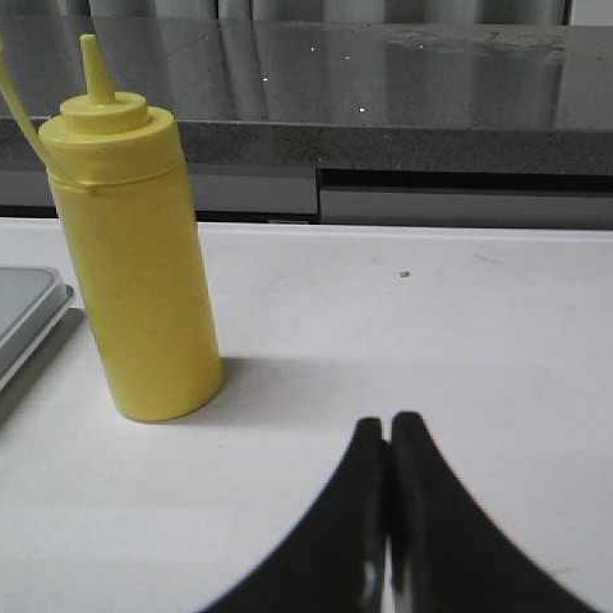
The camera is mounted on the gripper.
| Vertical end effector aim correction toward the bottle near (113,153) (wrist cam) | Up |
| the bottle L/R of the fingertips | Left |
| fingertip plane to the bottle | 181mm |
